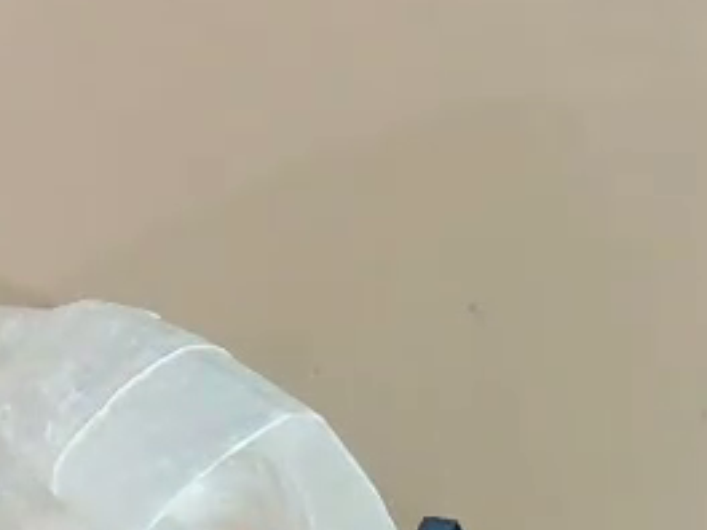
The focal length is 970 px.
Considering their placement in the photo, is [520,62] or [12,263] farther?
[520,62]

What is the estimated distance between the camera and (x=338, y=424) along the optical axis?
42.9 cm

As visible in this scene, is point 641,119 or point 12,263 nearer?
point 12,263

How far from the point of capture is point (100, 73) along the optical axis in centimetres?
36.6

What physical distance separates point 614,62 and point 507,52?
7.6 cm

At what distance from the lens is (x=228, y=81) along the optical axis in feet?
1.292

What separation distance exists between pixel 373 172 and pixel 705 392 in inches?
10.55

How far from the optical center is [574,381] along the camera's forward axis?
0.502m

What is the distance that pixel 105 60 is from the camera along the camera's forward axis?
1.204ft

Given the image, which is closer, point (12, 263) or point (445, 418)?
point (12, 263)

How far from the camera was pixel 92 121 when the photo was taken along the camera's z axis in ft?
1.199

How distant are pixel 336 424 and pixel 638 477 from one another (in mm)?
209

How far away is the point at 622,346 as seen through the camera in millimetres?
520

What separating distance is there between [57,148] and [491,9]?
22.1 centimetres

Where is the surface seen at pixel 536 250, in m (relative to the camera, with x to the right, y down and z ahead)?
(0.092, -0.008, 0.484)

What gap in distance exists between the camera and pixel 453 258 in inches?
17.98

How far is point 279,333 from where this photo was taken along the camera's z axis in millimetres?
411

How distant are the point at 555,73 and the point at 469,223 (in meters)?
0.095

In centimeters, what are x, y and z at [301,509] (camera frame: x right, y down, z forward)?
(-0.9, 4.0, 15.6)

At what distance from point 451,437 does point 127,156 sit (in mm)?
204

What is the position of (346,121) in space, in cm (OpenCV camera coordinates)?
(-0.3, -6.3, 42.3)
